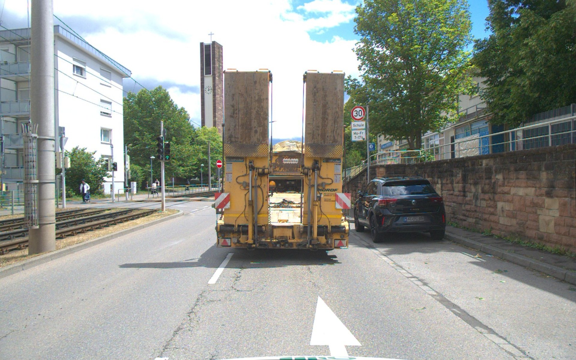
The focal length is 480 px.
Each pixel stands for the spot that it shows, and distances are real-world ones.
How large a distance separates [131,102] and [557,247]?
61.8m

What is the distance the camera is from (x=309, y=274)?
798cm

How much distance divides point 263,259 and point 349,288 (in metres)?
2.80

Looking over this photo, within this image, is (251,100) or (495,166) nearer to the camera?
(251,100)

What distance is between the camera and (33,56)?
10084 millimetres

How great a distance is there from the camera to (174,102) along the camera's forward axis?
62602 mm

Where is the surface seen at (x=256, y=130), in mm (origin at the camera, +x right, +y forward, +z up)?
(-666, 8844, 820)

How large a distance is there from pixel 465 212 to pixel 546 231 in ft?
13.1

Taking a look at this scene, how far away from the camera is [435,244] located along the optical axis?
11241mm

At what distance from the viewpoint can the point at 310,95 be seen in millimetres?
8924

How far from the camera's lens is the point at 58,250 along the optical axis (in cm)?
1060

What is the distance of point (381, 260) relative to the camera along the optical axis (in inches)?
368

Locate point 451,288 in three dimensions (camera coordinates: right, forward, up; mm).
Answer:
(2280, 6963, -1520)

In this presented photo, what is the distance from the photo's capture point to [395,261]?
30.4 feet

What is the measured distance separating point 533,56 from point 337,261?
26.8ft

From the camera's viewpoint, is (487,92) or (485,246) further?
(487,92)

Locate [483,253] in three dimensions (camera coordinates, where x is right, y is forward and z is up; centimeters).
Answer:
(385, 978, -146)

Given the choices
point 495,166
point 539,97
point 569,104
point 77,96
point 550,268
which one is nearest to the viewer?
point 550,268

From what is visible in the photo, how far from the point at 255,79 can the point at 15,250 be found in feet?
24.9

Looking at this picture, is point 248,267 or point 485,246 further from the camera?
point 485,246

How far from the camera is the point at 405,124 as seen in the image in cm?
2189

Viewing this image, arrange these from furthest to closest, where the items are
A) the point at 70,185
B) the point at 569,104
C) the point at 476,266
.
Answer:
the point at 70,185 → the point at 569,104 → the point at 476,266

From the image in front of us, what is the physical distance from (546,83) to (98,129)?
42.7 m
